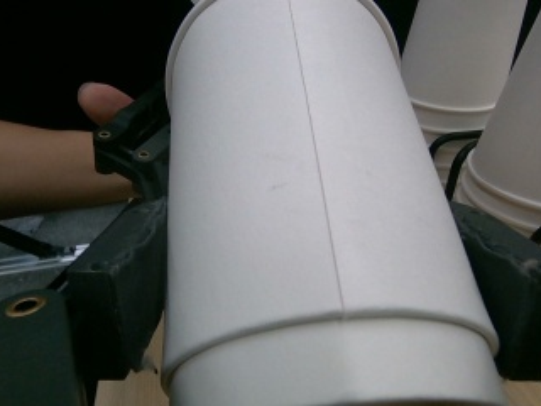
- So how far away from us is the cup at pixel x=311, y=210 in this picture? Give it in m. Return JSON.
- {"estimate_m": 0.067}
- How far does the spot at x=239, y=87 lie from the point of view of this shot? Give it in m. Return JSON.
- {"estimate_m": 0.082}
- Please report the distance between the lens and the spot at x=49, y=249. Give it in m. Return JSON.
- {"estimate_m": 1.249}
- Please tell me the depth of the spot at x=7, y=274 as seen from the camera. Give it in m. Return JSON.
- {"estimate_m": 1.184}
- Check the photo: how much farther is the spot at x=153, y=376 than the spot at x=492, y=158? Give it in m. Return JSON.
- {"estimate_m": 0.047}
- How far are the spot at x=325, y=335 and the cup at pixel x=311, y=210 from each other? Give it in m. Return JSON.
- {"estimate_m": 0.022}
